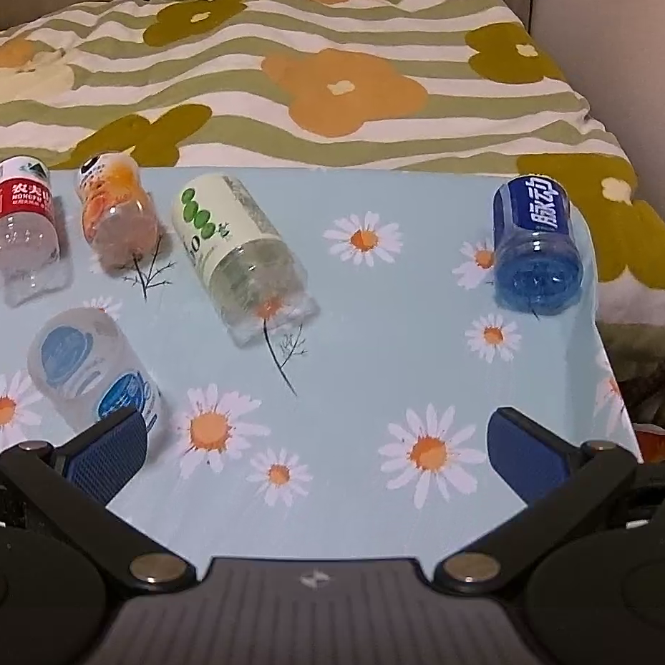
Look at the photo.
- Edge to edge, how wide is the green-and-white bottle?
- Roughly 0.058 m
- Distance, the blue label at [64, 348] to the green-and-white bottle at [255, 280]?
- Roughly 0.127 m
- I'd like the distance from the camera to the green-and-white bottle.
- Roughly 0.338 m
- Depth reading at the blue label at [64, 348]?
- Roughly 0.268 m
